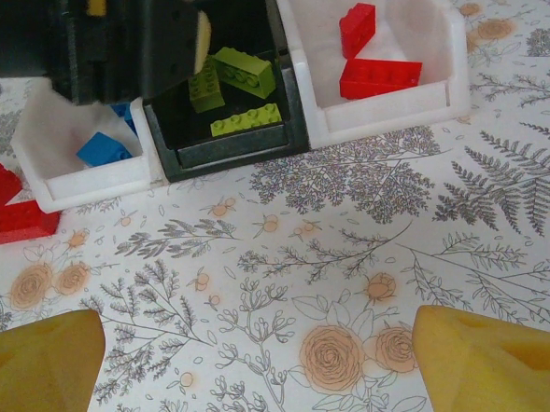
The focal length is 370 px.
(1) Compared with the spot now at the image centre, does the blue lego at (103, 150) slip out of the picture earlier or later when the camera turns right?
A) later B) earlier
Solution: B
(2) Viewing this image upside down (turned, not mirrored), which side of the green lego at (242, 71) is the blue lego at (103, 150) on, right or left?
A) left B) right
Solution: B
